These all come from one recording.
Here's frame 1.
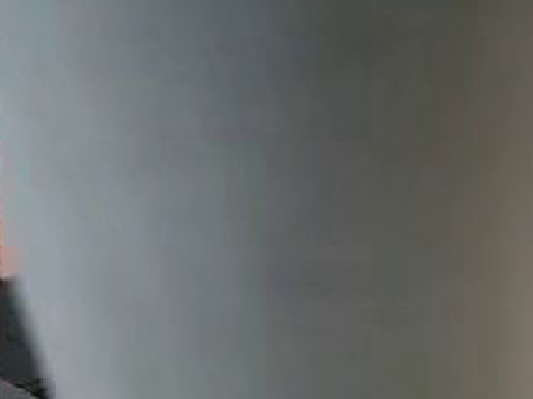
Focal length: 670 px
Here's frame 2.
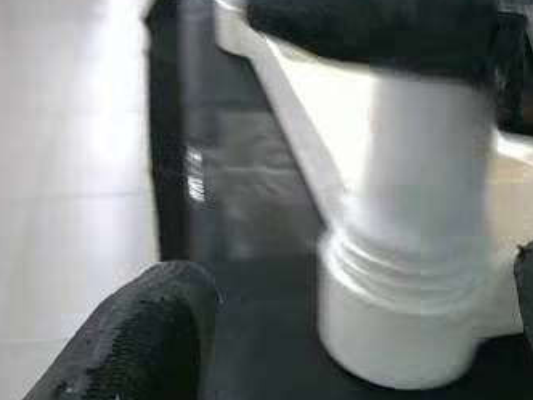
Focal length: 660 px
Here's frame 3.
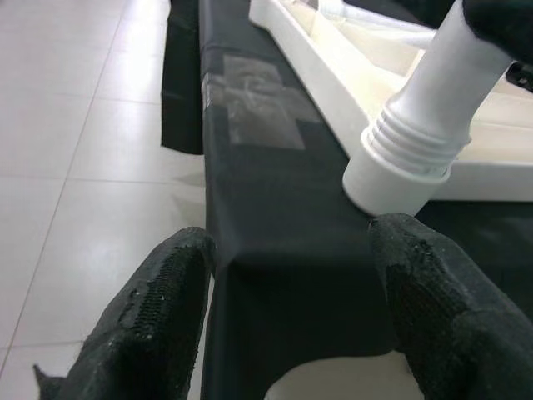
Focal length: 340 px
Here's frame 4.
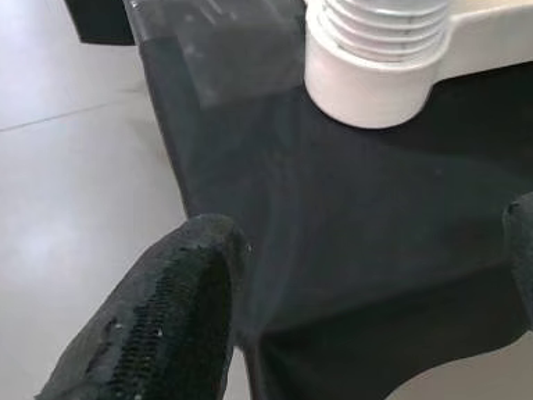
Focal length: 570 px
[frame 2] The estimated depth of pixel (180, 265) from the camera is 10.0 centimetres.
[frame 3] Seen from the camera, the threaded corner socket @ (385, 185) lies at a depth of 19.8 centimetres.
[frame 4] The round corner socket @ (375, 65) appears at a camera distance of 22.4 centimetres.
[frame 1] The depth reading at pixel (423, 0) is 4.6 centimetres.
